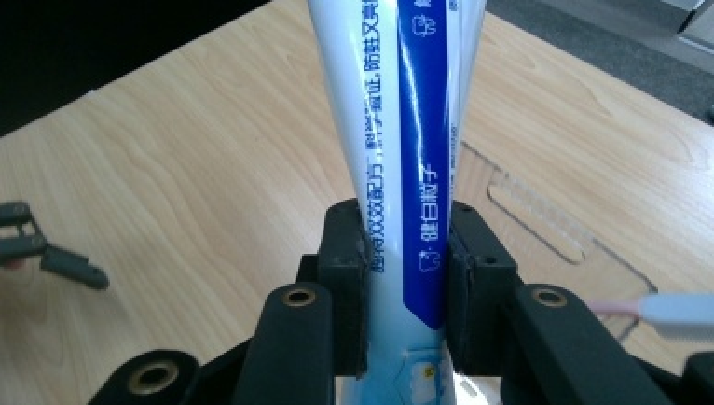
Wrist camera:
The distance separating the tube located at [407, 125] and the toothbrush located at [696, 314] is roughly 12.9 cm.
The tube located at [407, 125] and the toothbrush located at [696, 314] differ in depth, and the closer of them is the tube.
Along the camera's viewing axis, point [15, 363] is 27.6 cm out.
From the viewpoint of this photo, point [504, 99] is 37.2 cm away.
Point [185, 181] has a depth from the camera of 35.0 cm.
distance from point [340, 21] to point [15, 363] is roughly 33.5 cm
